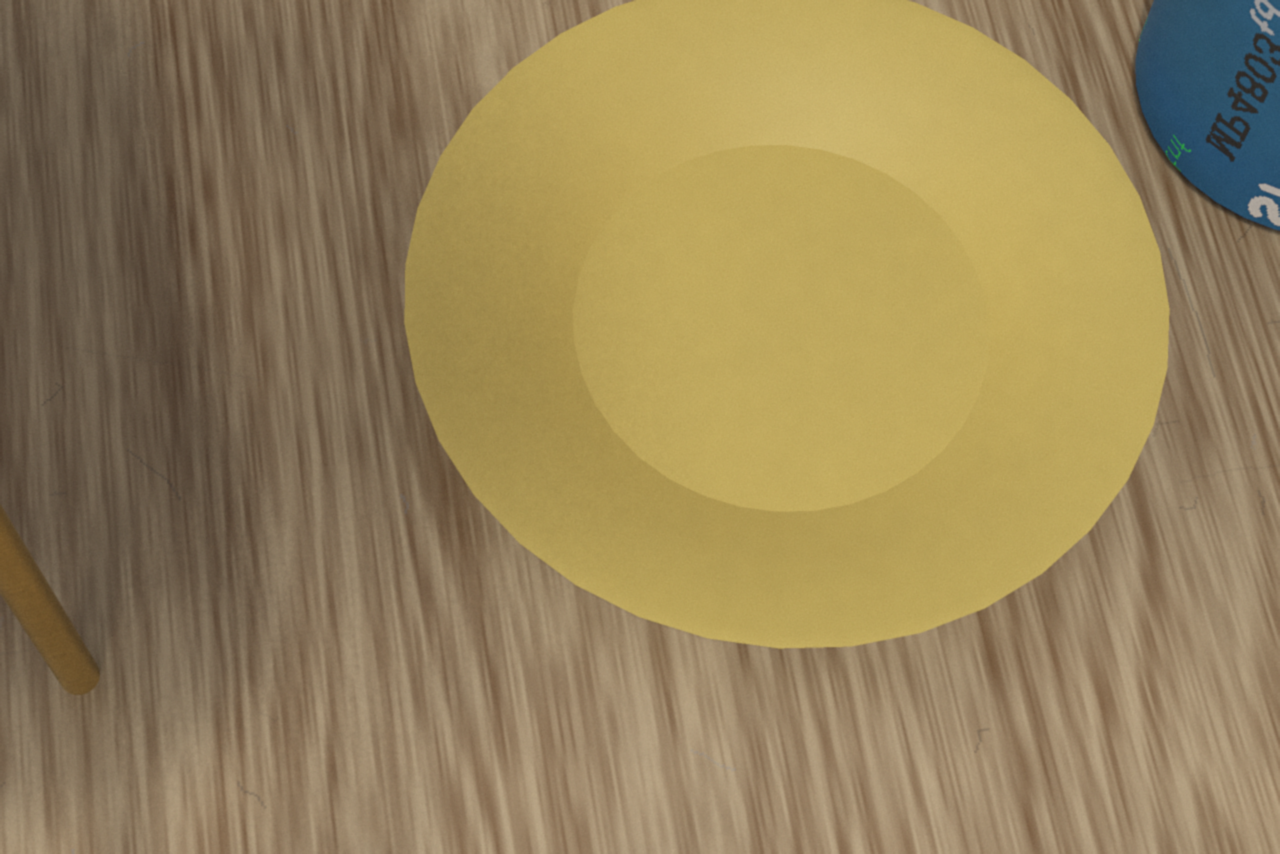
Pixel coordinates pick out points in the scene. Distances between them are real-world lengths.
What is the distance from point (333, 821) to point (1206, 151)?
227 mm

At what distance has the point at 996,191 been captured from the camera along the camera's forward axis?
1.495 ft

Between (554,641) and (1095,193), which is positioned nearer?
(554,641)

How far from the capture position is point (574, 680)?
0.416m

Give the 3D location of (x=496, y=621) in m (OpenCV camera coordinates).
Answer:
(-0.028, 0.038, 0.421)

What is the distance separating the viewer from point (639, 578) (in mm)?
408

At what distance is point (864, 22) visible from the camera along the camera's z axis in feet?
1.529

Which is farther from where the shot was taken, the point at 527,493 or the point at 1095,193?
the point at 1095,193

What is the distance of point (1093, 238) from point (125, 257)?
204 mm

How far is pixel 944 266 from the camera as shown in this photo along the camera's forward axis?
0.454 m

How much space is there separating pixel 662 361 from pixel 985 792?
109mm

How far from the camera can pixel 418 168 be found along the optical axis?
1.528 feet

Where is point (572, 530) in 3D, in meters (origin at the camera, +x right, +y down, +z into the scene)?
(-0.013, 0.020, 0.413)

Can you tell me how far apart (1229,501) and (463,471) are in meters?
0.156

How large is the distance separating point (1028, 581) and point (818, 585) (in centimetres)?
4.0

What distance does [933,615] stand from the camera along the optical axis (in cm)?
40.4

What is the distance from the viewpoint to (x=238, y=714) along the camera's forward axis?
1.348 feet

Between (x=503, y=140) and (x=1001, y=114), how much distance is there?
4.20 inches

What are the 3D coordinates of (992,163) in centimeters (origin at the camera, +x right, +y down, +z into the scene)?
(7.5, -5.6, 45.7)

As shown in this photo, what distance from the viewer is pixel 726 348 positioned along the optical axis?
1.456 feet
